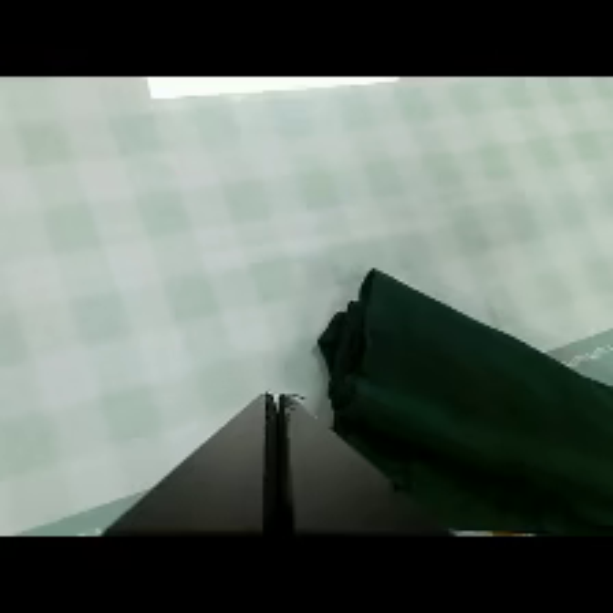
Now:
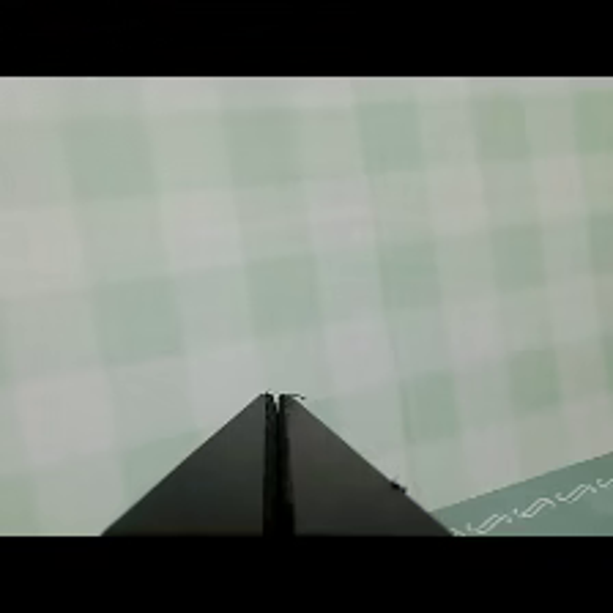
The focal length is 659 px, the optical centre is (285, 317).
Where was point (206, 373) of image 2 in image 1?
[45, 377]
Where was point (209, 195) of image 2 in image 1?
[36, 264]
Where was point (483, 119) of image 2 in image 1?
[231, 196]
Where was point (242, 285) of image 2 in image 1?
[65, 318]
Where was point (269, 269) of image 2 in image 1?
[84, 306]
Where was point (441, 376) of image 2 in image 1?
[227, 366]
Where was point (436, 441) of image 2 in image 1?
[229, 412]
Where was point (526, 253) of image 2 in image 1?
[280, 278]
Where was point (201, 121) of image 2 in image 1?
[26, 220]
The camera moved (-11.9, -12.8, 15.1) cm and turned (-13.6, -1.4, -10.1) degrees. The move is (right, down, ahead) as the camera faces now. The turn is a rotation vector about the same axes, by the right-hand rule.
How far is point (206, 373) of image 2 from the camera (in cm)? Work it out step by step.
Same point in image 1: (45, 377)
Lens distortion: small
Corrected for the turn = (45, 377) rotated by (13.6, 1.4, 10.1) degrees = (67, 179)
Disparity in y = 179 - 373 = -194 px
Pixels from centre = 179 - 317 = -138 px
Depth = (focal length · move down - pixels from centre · move ahead) / disparity = (659 · (-12.8) - (-138) · 15.1) / (-194) = (-8435.2 - (-2083.8)) / (-194) = -6351.4 / (-194) = 32.7 cm
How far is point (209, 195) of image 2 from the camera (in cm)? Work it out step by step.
Same point in image 1: (36, 264)
Lens distortion: small
Corrected for the turn = (36, 264) rotated by (13.6, 1.4, 10.1) degrees = (69, 58)
Disparity in x = 69 - 209 = -140 px
Pixels from centre = 69 - 285 = -216 px
Depth = (focal length · move right - pixels from centre · move ahead) / disparity = (659 · (-11.9) - (-216) · 15.1) / (-140) = (-7842.1 - (-3261.6)) / (-140) = -4580.5 / (-140) = 32.7 cm
